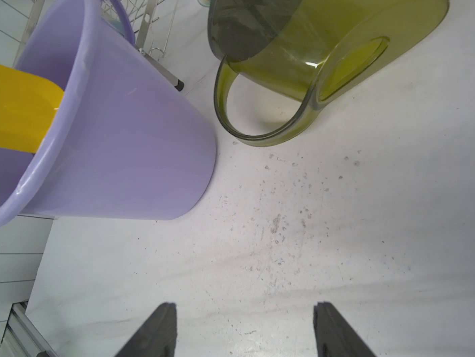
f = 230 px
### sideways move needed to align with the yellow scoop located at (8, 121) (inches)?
Roughly 7.6 in to the left.

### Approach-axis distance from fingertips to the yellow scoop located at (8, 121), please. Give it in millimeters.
About 122 mm along the axis.

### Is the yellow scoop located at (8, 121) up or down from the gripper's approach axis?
You'd move up.

